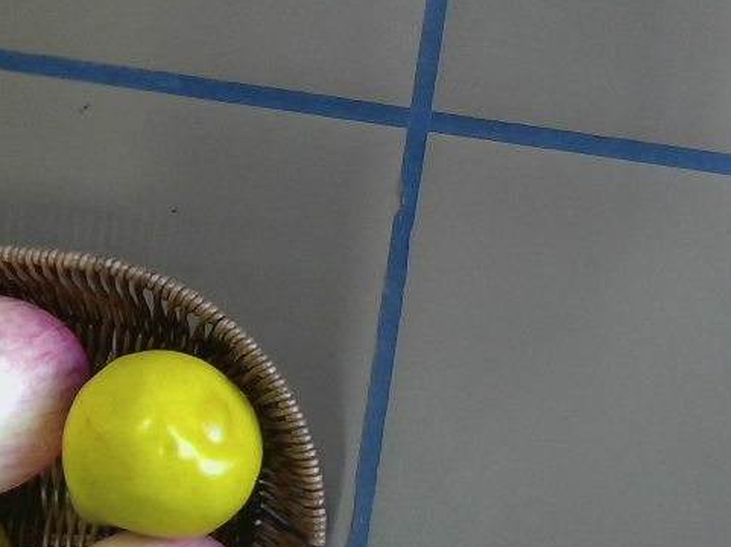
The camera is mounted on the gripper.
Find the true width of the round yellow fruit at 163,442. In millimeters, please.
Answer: 73 millimeters, roughly.
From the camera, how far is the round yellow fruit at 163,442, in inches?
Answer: Close to 10.2 inches.
